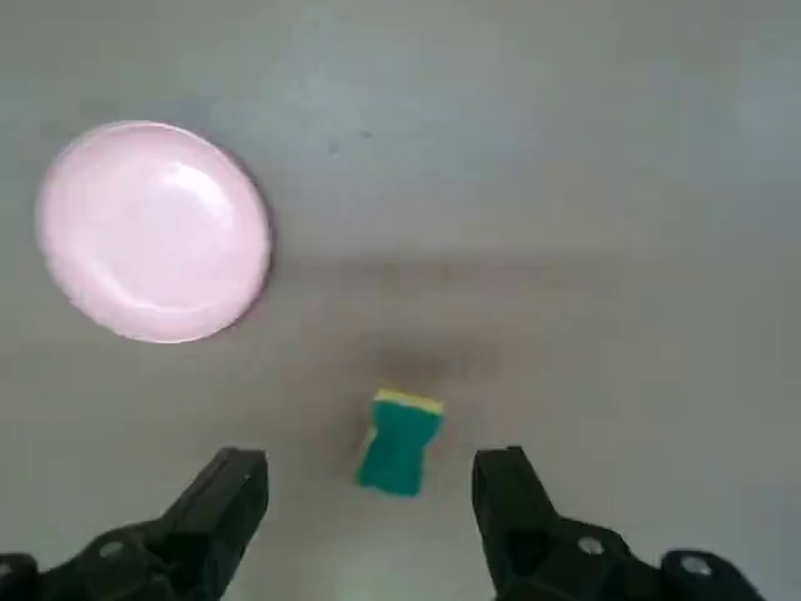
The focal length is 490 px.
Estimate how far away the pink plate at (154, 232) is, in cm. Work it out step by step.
Actual span ≈ 20.5 cm
Opposite edges: (58, 160), (250, 304)
Span in the image = sqrt((250 - 58)^2 + (304 - 160)^2) = 240 px
Distance = focal length * actual span / span in the image = 490 * 20.5 / 240 = 41.9 cm
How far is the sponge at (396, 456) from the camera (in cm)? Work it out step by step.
Actual span ≈ 10.6 cm
Opposite edges: (388, 493), (411, 395)
Span in the image = sqrt((411 - 388)^2 + (493 - 395)^2) = 101 px
Distance = focal length * actual span / span in the image = 490 * 10.6 / 101 = 51.4 cm
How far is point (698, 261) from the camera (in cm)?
47.0
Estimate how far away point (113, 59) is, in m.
0.42
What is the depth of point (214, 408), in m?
0.50
